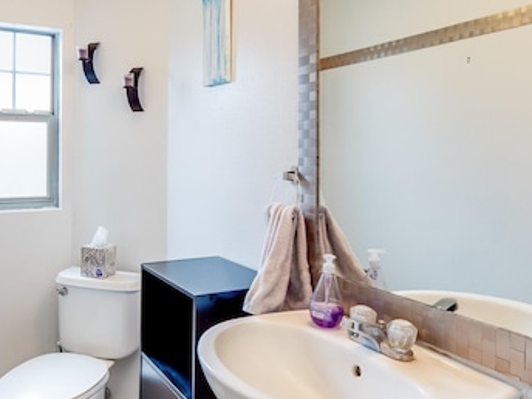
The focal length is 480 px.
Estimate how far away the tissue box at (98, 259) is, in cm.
231.2
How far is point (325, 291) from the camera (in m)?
1.22
